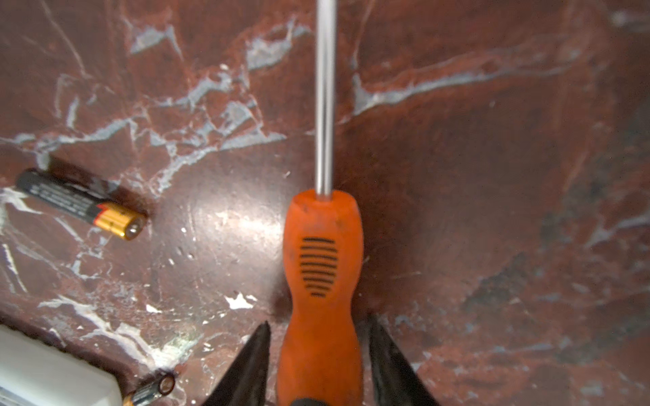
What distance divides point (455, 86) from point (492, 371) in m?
0.105

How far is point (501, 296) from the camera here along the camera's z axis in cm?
7.9

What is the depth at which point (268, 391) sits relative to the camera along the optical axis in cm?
12.6

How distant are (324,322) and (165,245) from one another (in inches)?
2.84

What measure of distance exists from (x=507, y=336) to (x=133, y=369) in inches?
7.90

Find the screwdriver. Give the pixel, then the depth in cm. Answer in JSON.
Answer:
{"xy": [322, 253], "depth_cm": 6.4}

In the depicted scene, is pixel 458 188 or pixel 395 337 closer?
pixel 458 188

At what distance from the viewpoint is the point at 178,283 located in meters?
0.104

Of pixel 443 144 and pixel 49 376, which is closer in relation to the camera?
pixel 443 144

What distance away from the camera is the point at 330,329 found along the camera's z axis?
0.234 feet

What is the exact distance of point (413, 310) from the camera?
0.087 meters

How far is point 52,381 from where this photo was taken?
13.3 cm

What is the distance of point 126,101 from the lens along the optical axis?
0.073 meters

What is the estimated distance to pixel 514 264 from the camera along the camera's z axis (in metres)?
0.073

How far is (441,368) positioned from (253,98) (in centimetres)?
12.2

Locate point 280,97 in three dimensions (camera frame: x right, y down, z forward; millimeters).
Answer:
(-10, -29, 65)

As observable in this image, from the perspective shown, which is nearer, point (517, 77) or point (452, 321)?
point (517, 77)

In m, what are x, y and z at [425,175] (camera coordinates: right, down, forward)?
(0.032, -0.008, 0.067)
